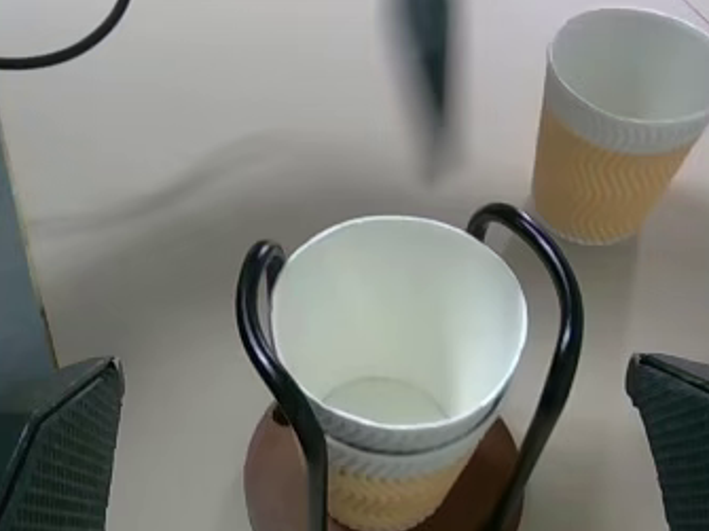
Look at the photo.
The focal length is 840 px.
(1) point (640,149) or point (420,225) nearer to camera
A. point (640,149) B. point (420,225)
Solution: B
(2) Which one is more distant from the lens: point (358,436) or point (346,307)?
A. point (358,436) B. point (346,307)
Solution: B
(3) What's the depth to point (549,161)?
A. 37 centimetres B. 25 centimetres
Solution: A
(4) Checking: how far is point (568,58) from my camera right now?
A. 36 centimetres B. 59 centimetres C. 22 centimetres D. 96 centimetres
Solution: A
(5) Could you tell me how far apart point (568,58) and point (549,161) really are?
A. 4 centimetres B. 7 centimetres
Solution: A
(6) How far does point (415,70) lie from the point of view of this shot?
A. 21 centimetres B. 62 centimetres C. 106 centimetres D. 36 centimetres
Solution: A
